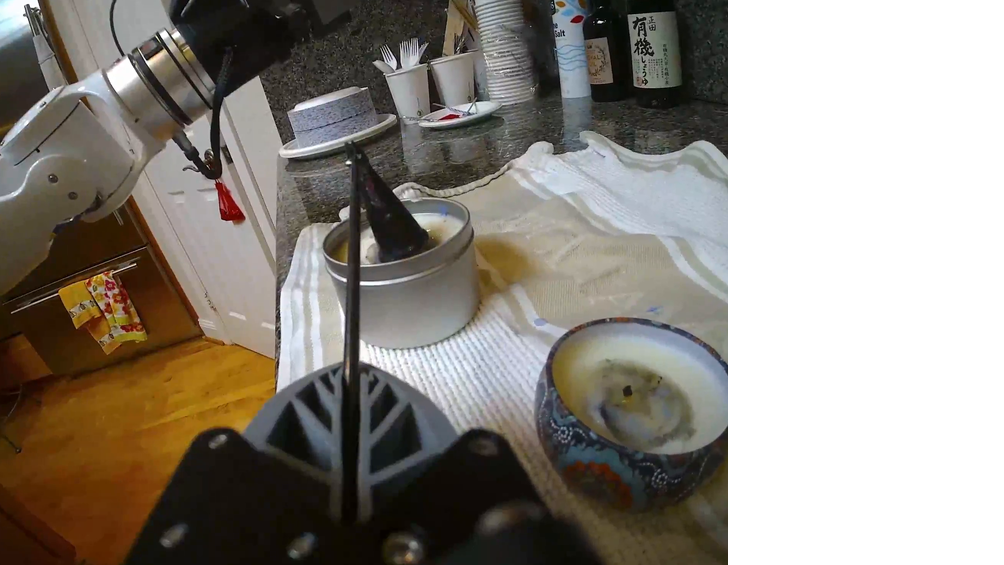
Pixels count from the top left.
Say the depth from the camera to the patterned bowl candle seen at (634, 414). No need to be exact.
11 centimetres
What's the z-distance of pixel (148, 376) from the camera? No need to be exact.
179 centimetres
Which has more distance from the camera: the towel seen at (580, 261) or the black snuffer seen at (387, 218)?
The towel
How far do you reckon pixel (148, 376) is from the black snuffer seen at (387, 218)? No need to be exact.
203 centimetres
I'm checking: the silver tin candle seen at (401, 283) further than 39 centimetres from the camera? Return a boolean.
False
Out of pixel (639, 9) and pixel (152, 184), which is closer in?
Pixel (639, 9)
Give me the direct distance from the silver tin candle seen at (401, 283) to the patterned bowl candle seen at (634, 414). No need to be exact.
10 centimetres
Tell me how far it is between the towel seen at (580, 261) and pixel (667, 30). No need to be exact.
44 centimetres
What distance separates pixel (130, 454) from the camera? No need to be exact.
136 centimetres
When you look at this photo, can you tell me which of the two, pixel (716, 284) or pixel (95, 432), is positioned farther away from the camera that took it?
Pixel (95, 432)
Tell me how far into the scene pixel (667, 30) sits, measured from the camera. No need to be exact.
38 centimetres
